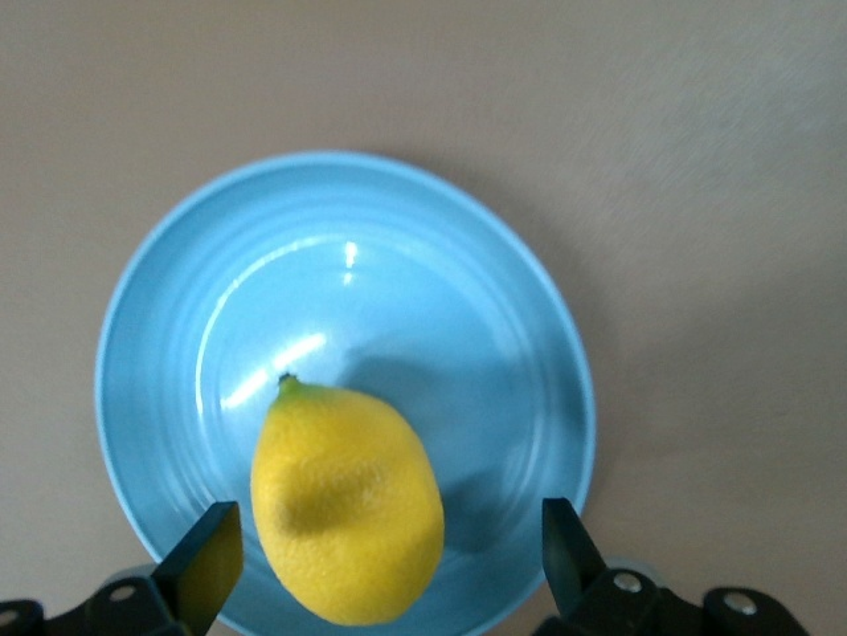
**Question:** For alignment with the lemon seen at (346,502), would you move the gripper left or right?
**Answer:** Left

**Question:** How far to go forward till I'm level with the blue plate seen at (399,266)?
**Answer:** 4 centimetres

**Question:** What move in the plane normal to the approach direction makes the tool tip face the blue plate seen at (399,266) head-on?
**Answer:** 0 centimetres to the right and 8 centimetres up

